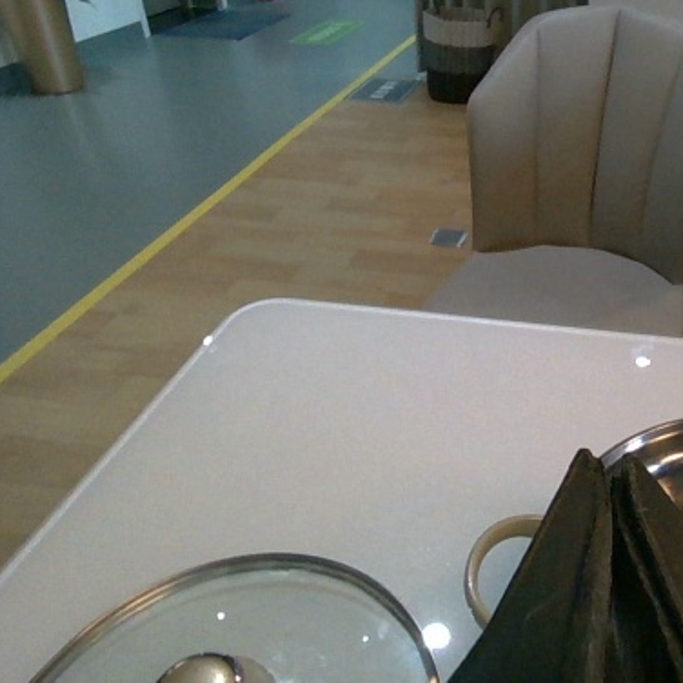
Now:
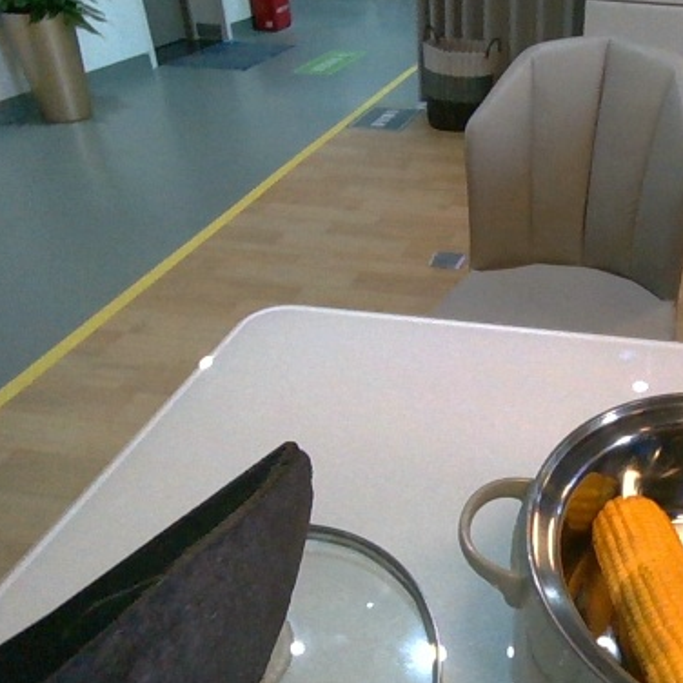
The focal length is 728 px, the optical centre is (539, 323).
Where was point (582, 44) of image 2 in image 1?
[590, 14]
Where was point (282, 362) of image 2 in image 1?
[272, 360]
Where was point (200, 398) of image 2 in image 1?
[182, 402]
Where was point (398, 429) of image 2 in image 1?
[397, 437]
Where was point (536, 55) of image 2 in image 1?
[542, 25]
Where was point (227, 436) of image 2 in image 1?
[211, 446]
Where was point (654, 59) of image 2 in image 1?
[668, 29]
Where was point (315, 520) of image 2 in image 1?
[304, 549]
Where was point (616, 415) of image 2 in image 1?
[646, 439]
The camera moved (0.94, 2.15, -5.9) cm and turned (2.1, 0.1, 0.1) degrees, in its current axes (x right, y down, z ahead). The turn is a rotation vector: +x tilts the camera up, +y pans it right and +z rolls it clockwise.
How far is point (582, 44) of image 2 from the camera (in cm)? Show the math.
Same point in image 1: (590, 14)
Lens distortion: small
Without the rotation = (590, 14) rotated by (-2.1, -0.1, -0.1) degrees = (587, 45)
Parallax in x = 587 - 582 = 5 px, too small to triangulate
Depth: about 141.3 cm
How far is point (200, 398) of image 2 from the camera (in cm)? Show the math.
Same point in image 1: (182, 402)
Lens distortion: small
Without the rotation = (182, 402) rotated by (-2.1, -0.1, -0.1) degrees = (179, 430)
Parallax in y = 430 - 398 = 32 px
Pixels from centre = 430 - 323 = 107 px
Depth = (focal length * move down - pixels from centre * move ahead) / parallax = (728 * 2.15 - 107 * (-5.9)) / 32 = (1565.2 - (-631.3)) / 32 = 2196.5 / 32 = 68.6 cm
